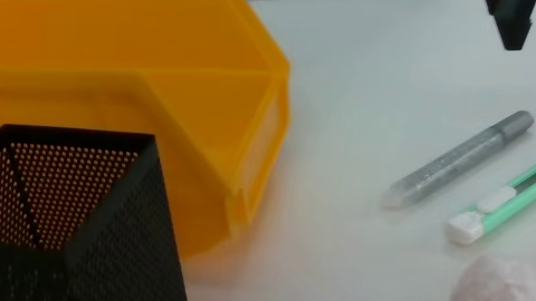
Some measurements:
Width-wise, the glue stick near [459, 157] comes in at 16 millimeters.
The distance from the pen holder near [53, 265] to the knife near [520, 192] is 267 millimeters.
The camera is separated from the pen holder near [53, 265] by 207 millimeters.
